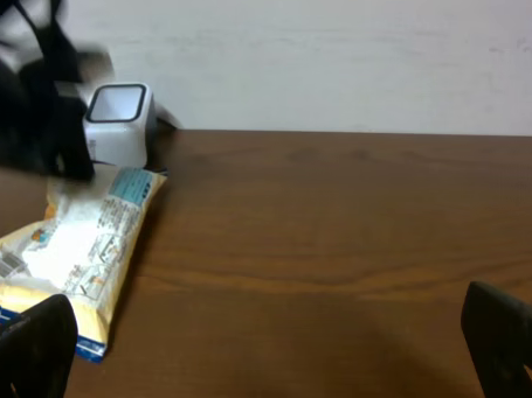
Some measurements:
### Scanning this image right to left, as in Arabic, would you reach the barcode at (8,264) before or after the centre?
A. after
B. before
A

### Could a small leftward step, from the camera's view, help line the gripper up with the barcode at (8,264)?
A. no
B. yes
B

### Would you disagree or agree with calling it a mistake to say the white packet at (66,256) is left of the gripper from the camera's view?
A. agree
B. disagree
B

